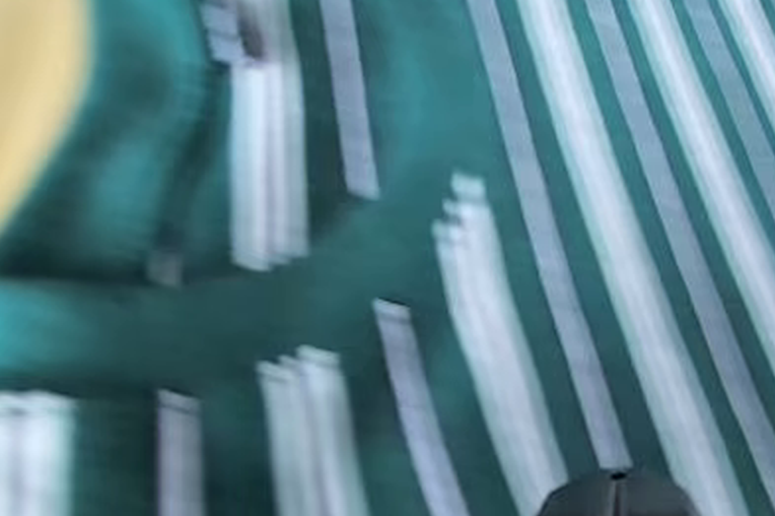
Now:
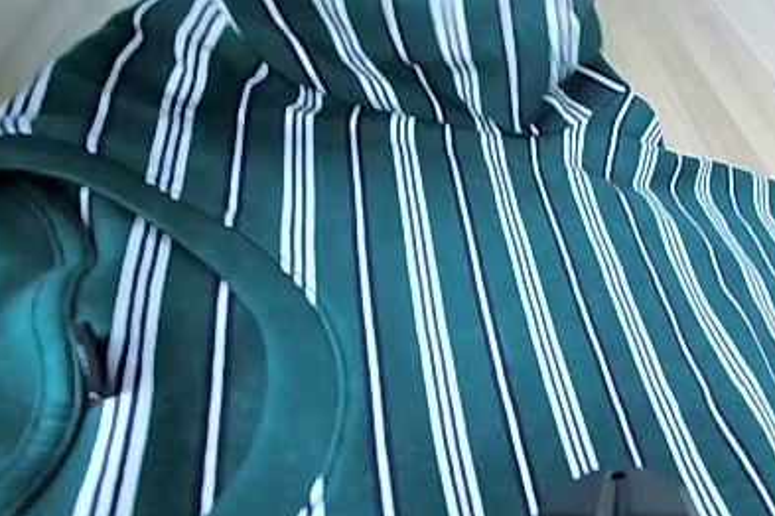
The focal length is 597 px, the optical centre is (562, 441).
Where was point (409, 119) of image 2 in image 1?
out of view
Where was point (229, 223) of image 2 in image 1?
out of view
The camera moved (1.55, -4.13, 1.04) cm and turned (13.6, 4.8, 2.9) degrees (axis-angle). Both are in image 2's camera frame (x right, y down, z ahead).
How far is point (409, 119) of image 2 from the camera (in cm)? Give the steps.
Match in image 1: out of view, so can't triangulate
Estimated depth ≈ 25.8 cm
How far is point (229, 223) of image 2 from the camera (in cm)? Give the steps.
Match in image 1: out of view, so can't triangulate
Estimated depth ≈ 19.2 cm
